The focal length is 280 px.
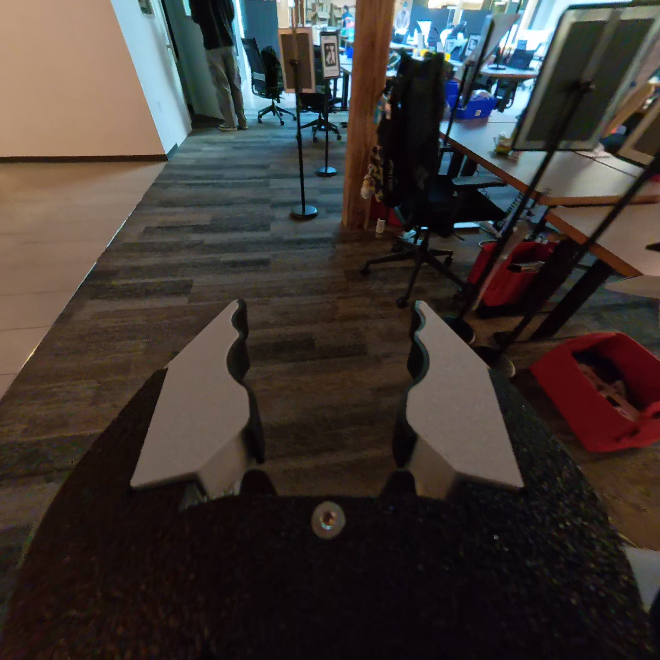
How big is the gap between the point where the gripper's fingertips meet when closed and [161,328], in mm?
1674

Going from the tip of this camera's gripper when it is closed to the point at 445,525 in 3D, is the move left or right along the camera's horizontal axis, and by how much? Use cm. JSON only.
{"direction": "right", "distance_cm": 2.1}

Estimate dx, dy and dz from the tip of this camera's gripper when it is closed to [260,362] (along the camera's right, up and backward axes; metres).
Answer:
(-0.356, -0.180, -1.256)

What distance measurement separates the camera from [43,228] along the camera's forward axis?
220.2cm

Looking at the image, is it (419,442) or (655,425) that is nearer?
(419,442)

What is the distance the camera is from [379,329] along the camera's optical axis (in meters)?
1.58

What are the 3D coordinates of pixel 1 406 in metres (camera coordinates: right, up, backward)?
(-1.429, -0.333, -1.206)

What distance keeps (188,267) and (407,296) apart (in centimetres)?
149.2

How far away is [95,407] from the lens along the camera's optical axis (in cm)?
121.8

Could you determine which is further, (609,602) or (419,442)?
(419,442)

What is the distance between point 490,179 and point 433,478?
5.052 feet

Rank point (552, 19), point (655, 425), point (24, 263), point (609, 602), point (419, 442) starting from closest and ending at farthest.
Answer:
point (609, 602)
point (419, 442)
point (655, 425)
point (24, 263)
point (552, 19)

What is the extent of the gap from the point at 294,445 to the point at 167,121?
165.95 inches

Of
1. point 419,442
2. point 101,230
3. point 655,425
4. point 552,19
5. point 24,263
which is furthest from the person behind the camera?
point 552,19

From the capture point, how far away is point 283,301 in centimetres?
172.1

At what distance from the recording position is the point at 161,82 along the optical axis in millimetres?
3331

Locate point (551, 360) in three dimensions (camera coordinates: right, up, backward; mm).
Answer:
(1016, -138, -1272)

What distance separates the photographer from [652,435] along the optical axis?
104.8 centimetres

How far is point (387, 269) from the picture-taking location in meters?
1.98

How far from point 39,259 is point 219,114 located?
14.323 feet

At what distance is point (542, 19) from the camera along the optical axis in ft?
15.69

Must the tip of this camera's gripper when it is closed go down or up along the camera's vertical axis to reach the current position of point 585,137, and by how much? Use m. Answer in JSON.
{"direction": "up", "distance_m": 0.588}

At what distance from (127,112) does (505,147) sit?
369.6 centimetres

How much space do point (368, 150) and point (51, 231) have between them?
2.51 m

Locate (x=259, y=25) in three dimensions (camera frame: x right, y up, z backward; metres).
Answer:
(-1.118, 4.825, -4.384)

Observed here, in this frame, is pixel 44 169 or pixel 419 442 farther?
pixel 44 169

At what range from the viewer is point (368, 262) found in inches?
73.80
